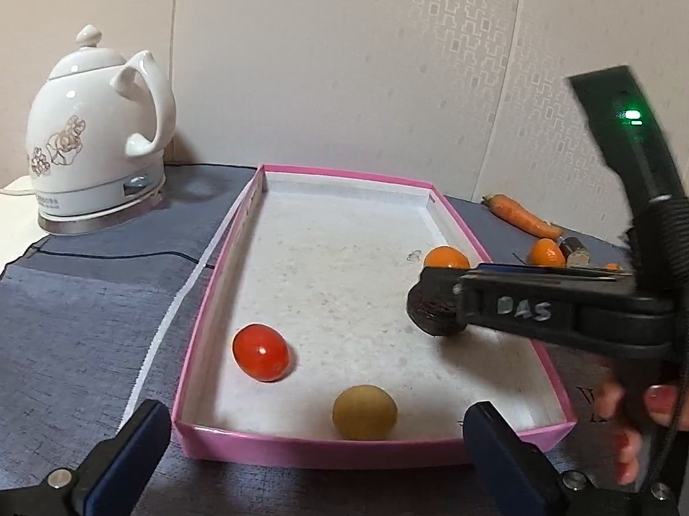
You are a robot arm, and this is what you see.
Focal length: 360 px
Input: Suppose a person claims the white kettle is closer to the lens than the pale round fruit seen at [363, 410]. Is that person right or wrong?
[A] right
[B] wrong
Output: B
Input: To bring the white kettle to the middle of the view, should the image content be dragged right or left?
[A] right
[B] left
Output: A
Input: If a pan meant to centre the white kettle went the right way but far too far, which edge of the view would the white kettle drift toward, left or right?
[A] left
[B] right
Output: B
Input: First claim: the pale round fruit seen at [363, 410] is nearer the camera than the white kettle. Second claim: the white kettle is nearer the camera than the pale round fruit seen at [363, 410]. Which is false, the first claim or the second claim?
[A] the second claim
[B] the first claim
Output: A
